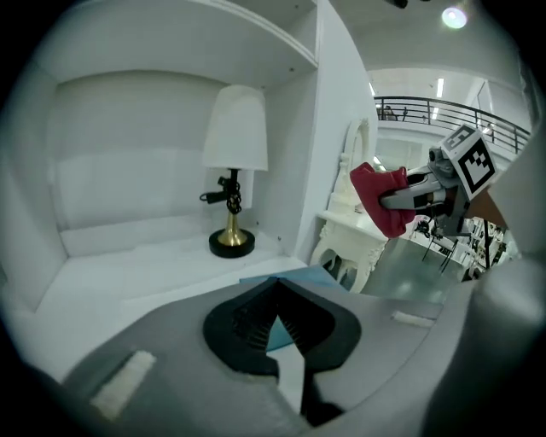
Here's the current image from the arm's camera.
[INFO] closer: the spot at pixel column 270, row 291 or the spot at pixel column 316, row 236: the spot at pixel column 270, row 291
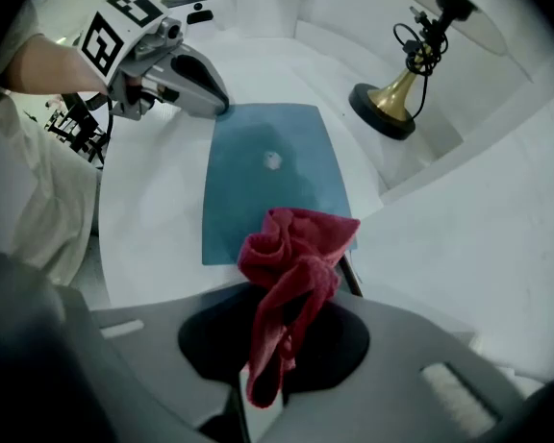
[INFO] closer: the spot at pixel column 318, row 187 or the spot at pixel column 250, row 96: the spot at pixel column 318, row 187
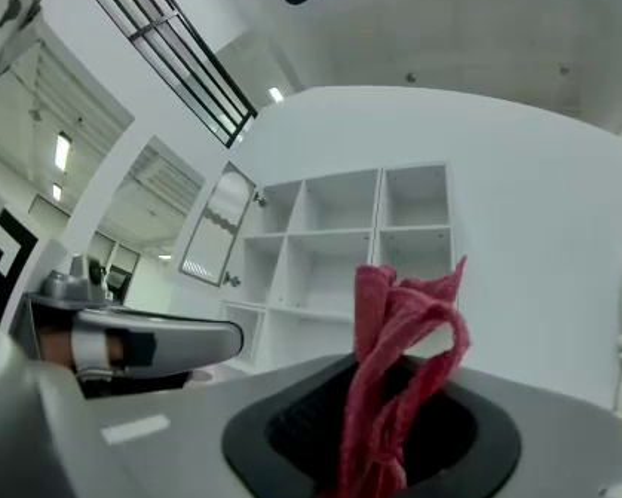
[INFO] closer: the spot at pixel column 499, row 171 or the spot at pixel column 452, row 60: the spot at pixel column 499, row 171
